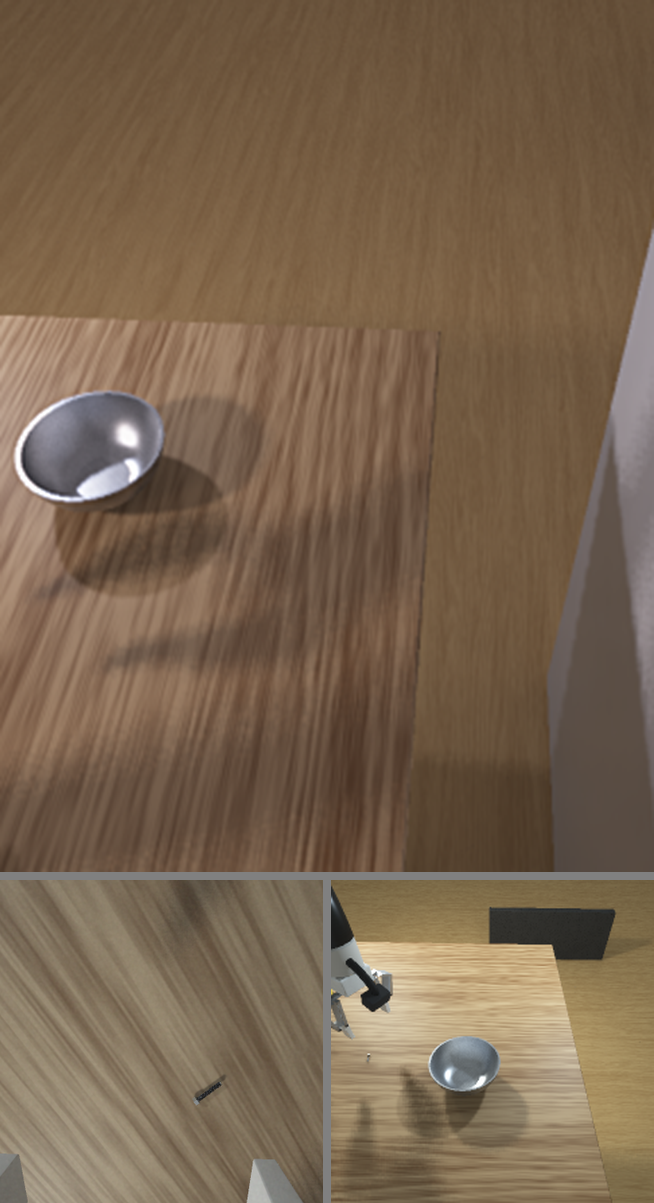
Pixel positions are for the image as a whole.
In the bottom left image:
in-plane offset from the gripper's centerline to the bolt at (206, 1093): Right 3 cm / up 0 cm
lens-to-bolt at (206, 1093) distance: 18 cm
